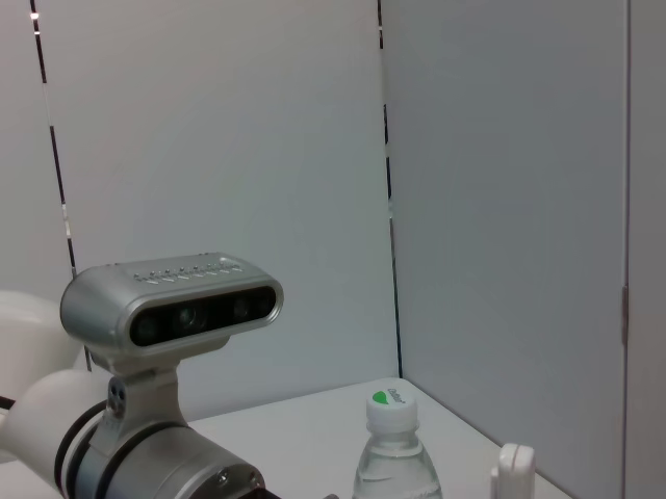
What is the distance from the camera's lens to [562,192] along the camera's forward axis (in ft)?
1.775

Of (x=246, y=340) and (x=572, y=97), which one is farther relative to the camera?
(x=246, y=340)

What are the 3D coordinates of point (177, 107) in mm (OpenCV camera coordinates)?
(-192, -170, 748)

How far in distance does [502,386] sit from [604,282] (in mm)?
199

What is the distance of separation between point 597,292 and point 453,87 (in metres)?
0.276

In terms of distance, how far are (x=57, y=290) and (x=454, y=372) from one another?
0.477 m

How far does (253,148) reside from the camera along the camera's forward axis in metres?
0.784

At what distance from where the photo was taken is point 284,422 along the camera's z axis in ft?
2.554

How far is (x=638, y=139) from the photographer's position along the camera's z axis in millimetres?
462

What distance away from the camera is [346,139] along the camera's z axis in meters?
0.820

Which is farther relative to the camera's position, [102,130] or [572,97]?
[102,130]

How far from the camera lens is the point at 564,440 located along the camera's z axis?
584 millimetres

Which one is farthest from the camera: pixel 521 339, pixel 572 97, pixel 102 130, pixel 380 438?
pixel 102 130

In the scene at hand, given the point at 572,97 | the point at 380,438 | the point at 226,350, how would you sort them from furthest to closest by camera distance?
the point at 226,350, the point at 572,97, the point at 380,438

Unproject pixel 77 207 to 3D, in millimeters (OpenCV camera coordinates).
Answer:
(-303, -51, 733)

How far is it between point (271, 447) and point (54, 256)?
33.2cm

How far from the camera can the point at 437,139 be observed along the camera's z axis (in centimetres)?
71.9

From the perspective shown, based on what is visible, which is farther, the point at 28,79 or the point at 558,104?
the point at 28,79

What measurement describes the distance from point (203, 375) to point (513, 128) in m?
0.489

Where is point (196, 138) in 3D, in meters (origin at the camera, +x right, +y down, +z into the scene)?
(-0.173, -0.135, 0.761)

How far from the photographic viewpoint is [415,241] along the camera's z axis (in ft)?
2.634

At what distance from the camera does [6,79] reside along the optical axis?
0.687 meters

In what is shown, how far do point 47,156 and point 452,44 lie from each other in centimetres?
46.2
